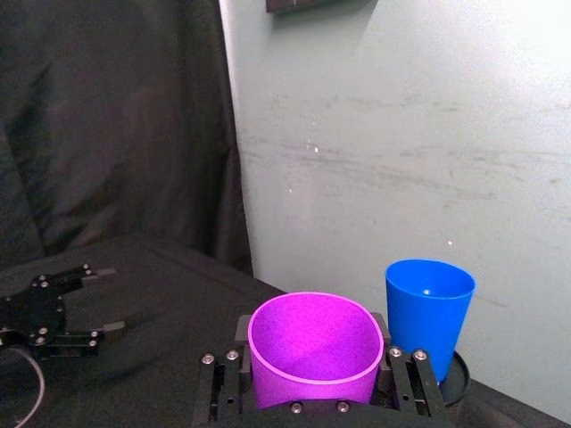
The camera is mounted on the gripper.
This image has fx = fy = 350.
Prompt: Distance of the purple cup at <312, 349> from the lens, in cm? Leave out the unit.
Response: 16.5

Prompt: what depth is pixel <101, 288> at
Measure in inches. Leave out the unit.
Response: 23.8

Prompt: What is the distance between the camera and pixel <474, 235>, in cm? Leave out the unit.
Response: 61.2

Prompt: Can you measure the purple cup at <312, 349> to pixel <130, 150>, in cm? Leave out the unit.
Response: 74.7

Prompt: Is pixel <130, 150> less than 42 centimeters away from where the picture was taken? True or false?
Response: False.

